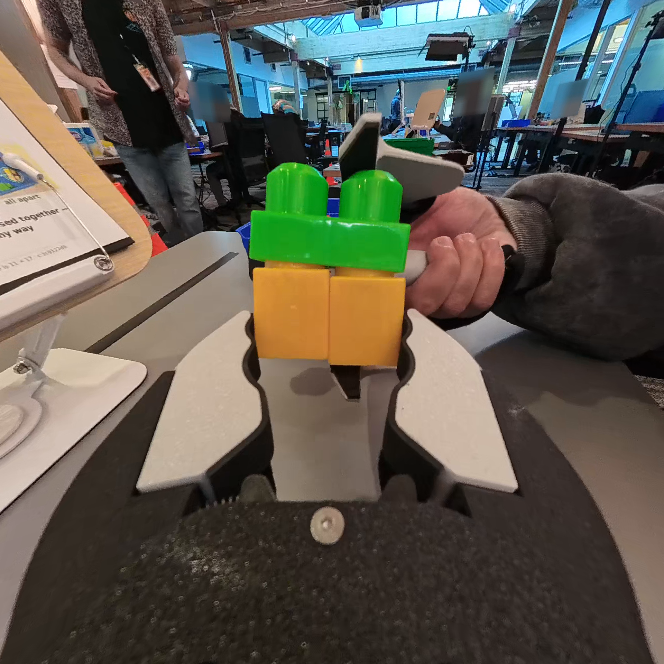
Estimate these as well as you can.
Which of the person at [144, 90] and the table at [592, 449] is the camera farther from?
The person.
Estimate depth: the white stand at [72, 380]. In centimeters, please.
29.5 centimeters.
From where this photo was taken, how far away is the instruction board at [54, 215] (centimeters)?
21.2 centimeters.
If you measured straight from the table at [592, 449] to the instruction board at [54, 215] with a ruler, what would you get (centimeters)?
45.1 centimeters.
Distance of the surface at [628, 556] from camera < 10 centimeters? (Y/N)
N.
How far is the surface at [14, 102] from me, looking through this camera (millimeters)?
216 millimeters.
